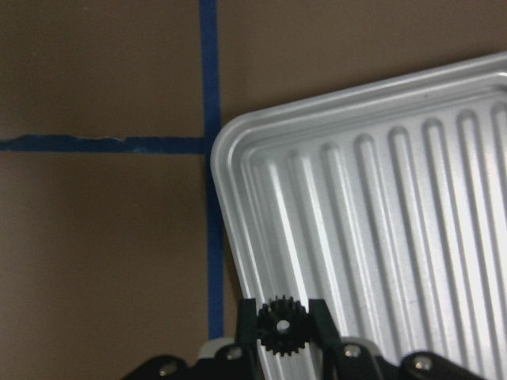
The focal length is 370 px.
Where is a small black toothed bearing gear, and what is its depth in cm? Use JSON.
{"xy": [282, 320], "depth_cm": 14.4}
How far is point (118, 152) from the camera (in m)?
0.225
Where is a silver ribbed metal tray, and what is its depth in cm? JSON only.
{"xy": [361, 194], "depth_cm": 22.5}
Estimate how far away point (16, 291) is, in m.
0.239
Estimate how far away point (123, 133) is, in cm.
22.4
